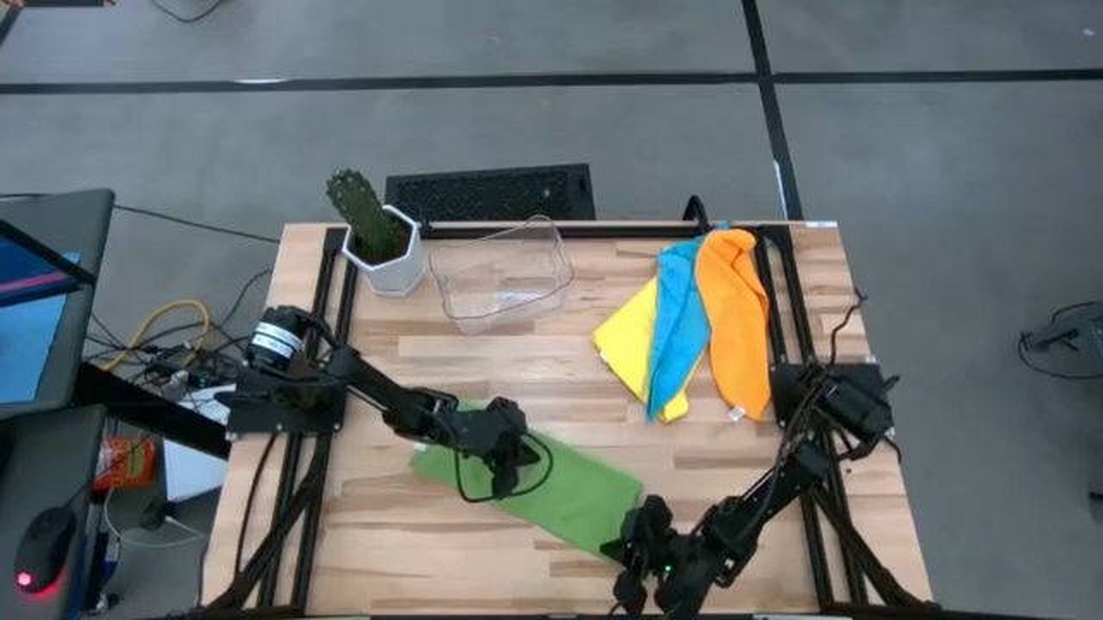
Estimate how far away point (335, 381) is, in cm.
69.6
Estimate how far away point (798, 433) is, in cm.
68.5
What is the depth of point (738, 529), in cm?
74.3
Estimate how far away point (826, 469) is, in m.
0.646
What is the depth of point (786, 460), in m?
0.667
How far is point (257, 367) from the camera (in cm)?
66.4
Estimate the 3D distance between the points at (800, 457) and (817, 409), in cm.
6.5
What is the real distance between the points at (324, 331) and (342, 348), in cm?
3.1
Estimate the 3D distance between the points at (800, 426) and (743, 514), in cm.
14.8
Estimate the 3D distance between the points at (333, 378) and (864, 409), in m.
0.649
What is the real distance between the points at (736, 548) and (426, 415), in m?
0.489
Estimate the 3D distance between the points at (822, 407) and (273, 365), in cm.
67.3
